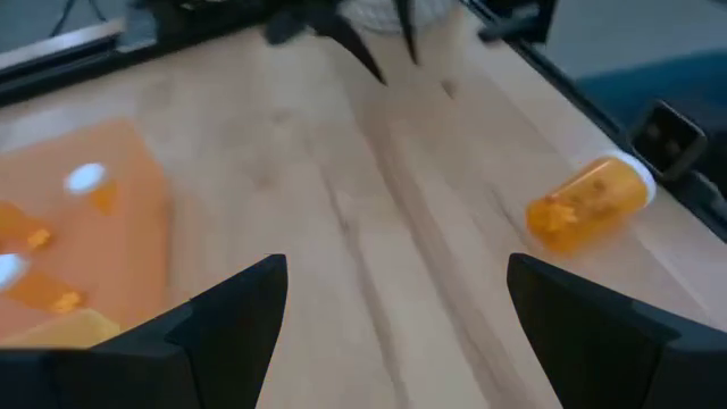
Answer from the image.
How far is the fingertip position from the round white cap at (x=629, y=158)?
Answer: 8.2 inches.
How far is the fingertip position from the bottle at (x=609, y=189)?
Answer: 7.3 inches.
